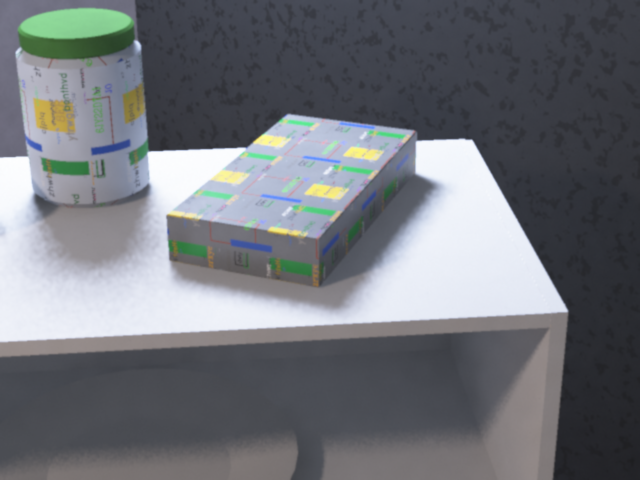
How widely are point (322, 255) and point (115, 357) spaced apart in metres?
0.354

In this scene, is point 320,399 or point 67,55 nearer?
point 67,55

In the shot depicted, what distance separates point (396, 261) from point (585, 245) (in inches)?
16.95

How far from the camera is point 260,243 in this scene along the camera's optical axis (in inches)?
30.54

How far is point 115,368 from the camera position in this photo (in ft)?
3.484

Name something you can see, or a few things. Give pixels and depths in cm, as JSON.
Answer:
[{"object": "box", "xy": [293, 200], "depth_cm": 81.2}]

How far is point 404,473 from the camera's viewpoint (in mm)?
924

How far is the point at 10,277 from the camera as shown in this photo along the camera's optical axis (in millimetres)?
790

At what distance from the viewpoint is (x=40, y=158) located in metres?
0.874

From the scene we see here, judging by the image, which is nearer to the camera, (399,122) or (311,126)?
(311,126)

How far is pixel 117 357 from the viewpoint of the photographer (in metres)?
1.060

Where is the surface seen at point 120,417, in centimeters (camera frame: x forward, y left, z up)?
(98.5, 16.1, -14.3)

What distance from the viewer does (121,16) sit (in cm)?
88.0

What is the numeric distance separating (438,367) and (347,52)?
1.331 feet

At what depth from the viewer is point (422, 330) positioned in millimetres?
740

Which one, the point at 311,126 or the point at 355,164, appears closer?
the point at 355,164

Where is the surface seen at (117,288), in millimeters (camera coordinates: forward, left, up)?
(775, 129, -31)

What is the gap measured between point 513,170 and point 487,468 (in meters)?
0.379
